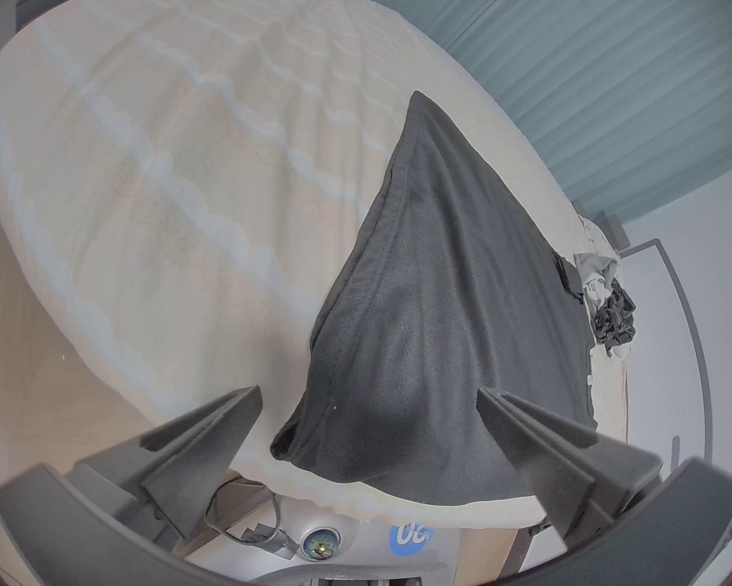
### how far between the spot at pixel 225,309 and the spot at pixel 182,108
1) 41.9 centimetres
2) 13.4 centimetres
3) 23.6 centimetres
2) 13.4 centimetres

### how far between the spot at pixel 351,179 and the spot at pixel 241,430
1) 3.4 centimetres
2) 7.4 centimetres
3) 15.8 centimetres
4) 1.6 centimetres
3) 15.8 centimetres

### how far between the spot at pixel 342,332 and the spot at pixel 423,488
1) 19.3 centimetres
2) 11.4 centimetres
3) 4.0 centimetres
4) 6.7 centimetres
2) 11.4 centimetres

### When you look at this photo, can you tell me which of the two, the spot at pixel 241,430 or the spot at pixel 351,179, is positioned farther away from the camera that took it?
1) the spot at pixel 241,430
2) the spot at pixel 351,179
2) the spot at pixel 351,179

